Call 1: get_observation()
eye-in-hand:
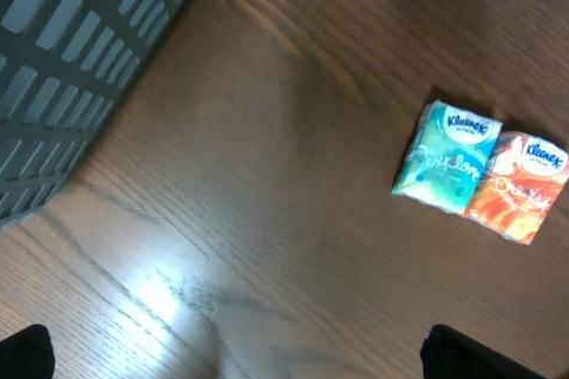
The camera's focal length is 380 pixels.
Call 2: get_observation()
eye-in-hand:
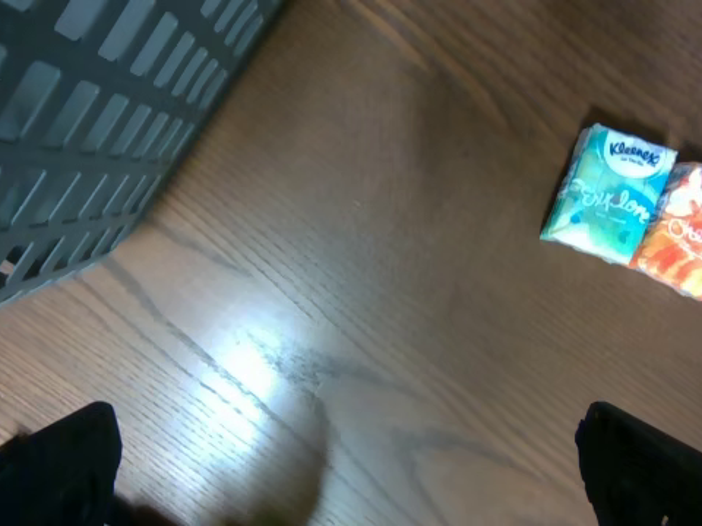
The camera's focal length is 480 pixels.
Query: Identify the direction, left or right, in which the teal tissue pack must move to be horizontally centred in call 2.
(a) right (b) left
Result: (b) left
